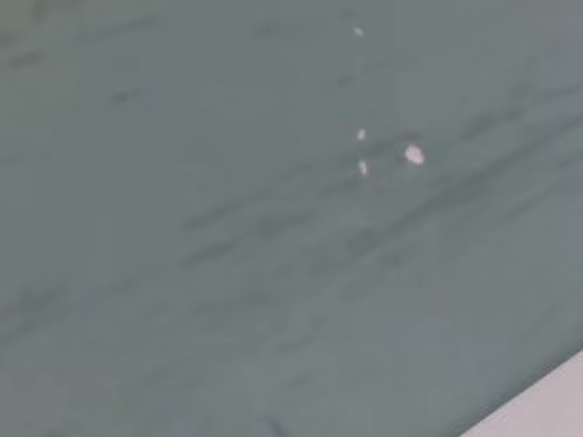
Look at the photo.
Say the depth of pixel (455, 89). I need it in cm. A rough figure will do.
47 cm
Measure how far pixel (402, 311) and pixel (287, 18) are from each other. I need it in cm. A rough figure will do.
13 cm
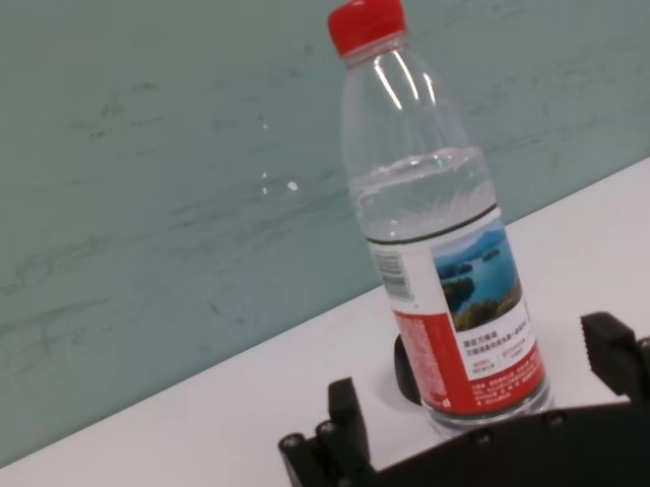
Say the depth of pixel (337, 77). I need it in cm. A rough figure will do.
56 cm
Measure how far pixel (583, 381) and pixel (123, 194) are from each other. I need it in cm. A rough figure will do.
36 cm
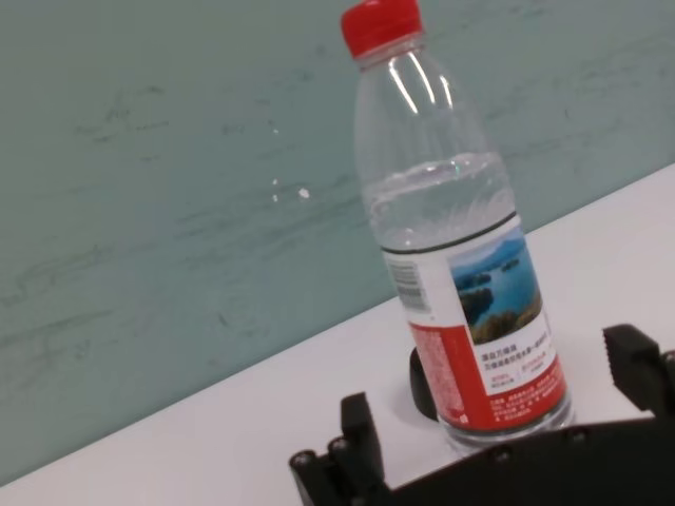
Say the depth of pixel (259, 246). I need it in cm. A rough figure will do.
54 cm
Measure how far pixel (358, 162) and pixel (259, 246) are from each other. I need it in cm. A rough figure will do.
28 cm
